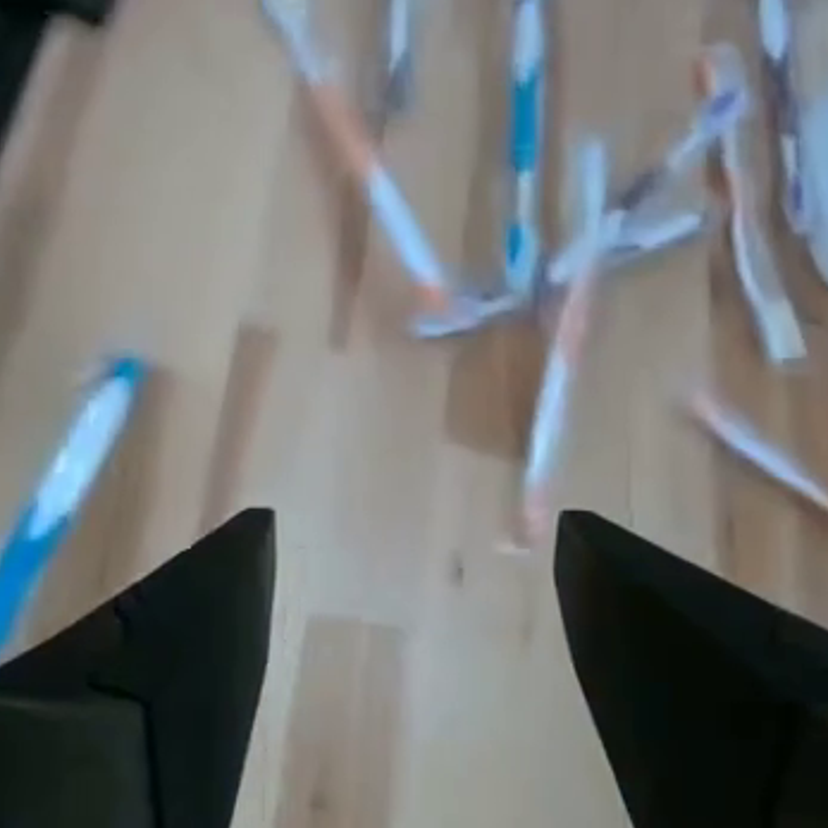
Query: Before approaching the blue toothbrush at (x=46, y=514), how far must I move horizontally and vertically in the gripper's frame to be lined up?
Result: It's 10.4cm left and 6.0cm down.
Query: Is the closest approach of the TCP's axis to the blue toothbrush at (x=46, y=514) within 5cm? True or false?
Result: false
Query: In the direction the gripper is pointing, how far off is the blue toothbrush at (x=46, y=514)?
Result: 11.8cm or so.
